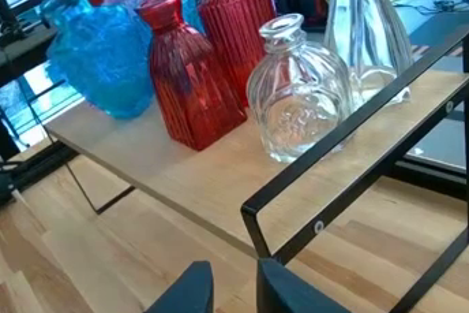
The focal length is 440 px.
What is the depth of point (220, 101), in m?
0.344
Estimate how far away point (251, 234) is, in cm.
22.7
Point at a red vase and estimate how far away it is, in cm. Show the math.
Pixel: (202, 111)
Edges: (146, 0), (215, 140)
Apparent size = √((215 - 146)² + (140 - 0)²) = 156 px
Real size ≈ 11.3 cm
Depth = focal length × real size / apparent size = 440 × 11.3 / 156 = 31.9 cm
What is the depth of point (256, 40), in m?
0.340
